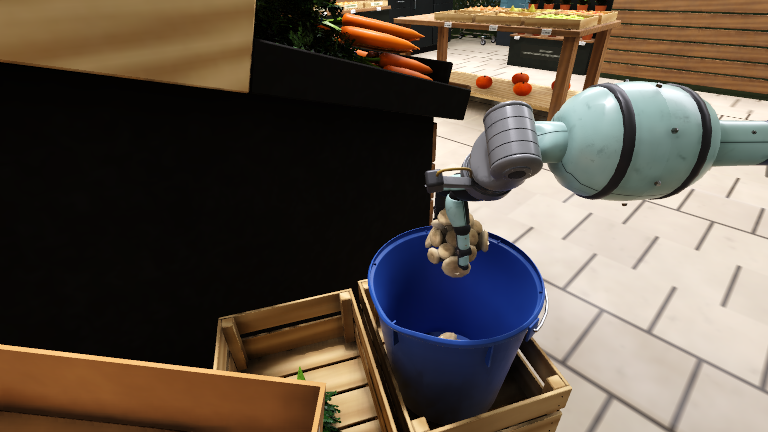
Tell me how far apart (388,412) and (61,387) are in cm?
39.1

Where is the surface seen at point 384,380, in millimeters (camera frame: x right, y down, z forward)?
(1, 296, 680)

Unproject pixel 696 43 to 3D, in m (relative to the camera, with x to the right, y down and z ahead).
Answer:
(3.059, -1.689, 3.702)

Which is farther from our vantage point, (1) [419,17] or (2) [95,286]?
(1) [419,17]

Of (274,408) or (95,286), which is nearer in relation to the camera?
(274,408)

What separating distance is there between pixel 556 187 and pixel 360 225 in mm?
1677

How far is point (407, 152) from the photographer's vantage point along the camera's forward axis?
0.992m

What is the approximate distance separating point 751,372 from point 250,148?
1611 mm

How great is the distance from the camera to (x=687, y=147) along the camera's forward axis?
33.8 centimetres

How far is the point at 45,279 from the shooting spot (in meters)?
0.543

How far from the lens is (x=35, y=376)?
328 millimetres

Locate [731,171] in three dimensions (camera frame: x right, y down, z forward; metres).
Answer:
(2.154, -0.276, 2.344)

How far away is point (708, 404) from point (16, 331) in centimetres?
163.1

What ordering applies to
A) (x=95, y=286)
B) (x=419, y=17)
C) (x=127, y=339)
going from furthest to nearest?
(x=419, y=17), (x=127, y=339), (x=95, y=286)

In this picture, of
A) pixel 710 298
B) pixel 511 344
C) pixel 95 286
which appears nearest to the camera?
pixel 511 344

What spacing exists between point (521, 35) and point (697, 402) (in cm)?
481.7

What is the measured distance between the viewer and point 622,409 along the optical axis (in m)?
1.104

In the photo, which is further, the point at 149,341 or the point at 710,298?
the point at 710,298

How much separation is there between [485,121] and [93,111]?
20.13 inches

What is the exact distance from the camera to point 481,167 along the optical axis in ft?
1.366

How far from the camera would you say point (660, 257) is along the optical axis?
5.492ft

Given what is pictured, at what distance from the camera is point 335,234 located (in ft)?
3.019

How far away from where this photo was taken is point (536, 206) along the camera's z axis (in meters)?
2.065
